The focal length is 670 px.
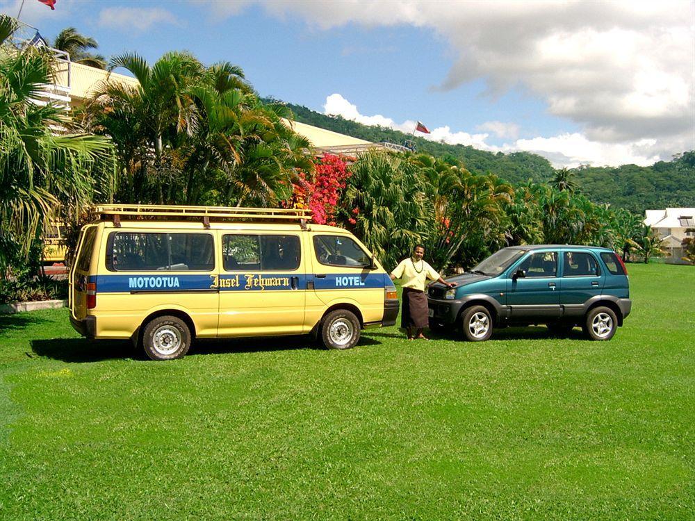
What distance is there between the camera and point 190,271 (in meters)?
10.1

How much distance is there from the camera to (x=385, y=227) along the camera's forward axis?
75.4 ft

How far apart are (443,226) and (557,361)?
20071 mm

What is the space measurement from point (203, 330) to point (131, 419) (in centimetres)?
347

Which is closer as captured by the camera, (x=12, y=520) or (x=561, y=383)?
(x=12, y=520)

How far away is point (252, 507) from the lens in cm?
488

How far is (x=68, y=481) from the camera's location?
5234 millimetres

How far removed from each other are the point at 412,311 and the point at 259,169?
18.6 ft

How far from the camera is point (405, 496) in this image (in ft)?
16.7

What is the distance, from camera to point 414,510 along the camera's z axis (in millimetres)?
4875

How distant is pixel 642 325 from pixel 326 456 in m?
12.4

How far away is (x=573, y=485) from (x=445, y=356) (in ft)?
18.0

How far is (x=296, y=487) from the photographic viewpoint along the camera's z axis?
524 centimetres

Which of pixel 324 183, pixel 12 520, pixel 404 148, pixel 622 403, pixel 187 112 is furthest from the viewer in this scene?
pixel 404 148

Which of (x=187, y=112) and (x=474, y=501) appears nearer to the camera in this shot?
(x=474, y=501)

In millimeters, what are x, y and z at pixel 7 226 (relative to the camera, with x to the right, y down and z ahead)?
(-5232, -529, 10375)

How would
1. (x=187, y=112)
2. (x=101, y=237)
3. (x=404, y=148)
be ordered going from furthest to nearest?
(x=404, y=148) → (x=187, y=112) → (x=101, y=237)

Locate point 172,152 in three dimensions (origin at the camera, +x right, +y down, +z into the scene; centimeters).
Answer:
(-397, -245, 1532)

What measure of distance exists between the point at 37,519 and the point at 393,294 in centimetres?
769

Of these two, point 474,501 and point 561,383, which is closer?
point 474,501

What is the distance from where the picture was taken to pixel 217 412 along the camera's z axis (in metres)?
7.22

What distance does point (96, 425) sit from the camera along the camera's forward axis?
21.8ft

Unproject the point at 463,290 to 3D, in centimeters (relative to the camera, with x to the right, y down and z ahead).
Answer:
(214, 54, 1240)
